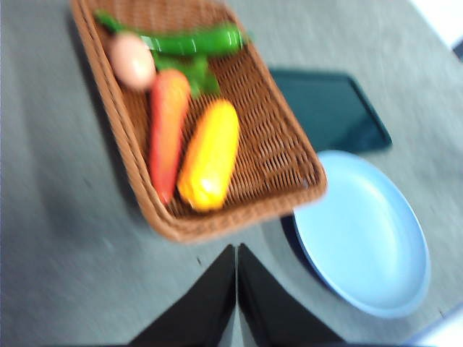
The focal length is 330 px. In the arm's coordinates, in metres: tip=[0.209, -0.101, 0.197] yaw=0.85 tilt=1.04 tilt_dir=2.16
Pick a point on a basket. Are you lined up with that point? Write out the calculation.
Basket: pixel (286, 163)
Going straight down, the gripper lands at: (146, 339)
Gap right in the image ≈ 0.118 m
Gap up in the image ≈ 0.177 m
Image right, in the arm's axes = (cos(yaw), sin(yaw)) = (cos(0.85), sin(0.85)) = (0.660, 0.751)
Image up, in the arm's axes = (-sin(yaw), cos(yaw)) = (-0.751, 0.660)
Move = gap right × image right + gap up × image up = 0.118 × (0.660, 0.751) + 0.177 × (-0.751, 0.660) = (-0.055, 0.205) m
Target = tip + move = (0.209, -0.101) + (-0.055, 0.205) = (0.154, 0.104) m
Distance to move = √((-0.055)² + 0.205²) = 0.212 m
Lined up (within 0.02 m)? 0.212 ≥ 0.02, so no
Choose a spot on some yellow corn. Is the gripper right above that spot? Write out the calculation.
Yellow corn: pixel (208, 155)
Going straight down, the gripper lands at: (146, 339)
Gap right in the image ≈ 0.022 m
Gap up in the image ≈ 0.145 m
Image right, in the arm's axes = (cos(yaw), sin(yaw)) = (cos(0.85), sin(0.85)) = (0.660, 0.751)
Image up, in the arm's axes = (-sin(yaw), cos(yaw)) = (-0.751, 0.660)
Move = gap right × image right + gap up × image up = 0.022 × (0.660, 0.751) + 0.145 × (-0.751, 0.660) = (-0.094, 0.112) m
Target = tip + move = (0.209, -0.101) + (-0.094, 0.112) = (0.115, 0.011) m
Distance to move = √((-0.094)² + 0.112²) = 0.146 m
Lined up (within 0.02 m)? 0.146 ≥ 0.02, so no
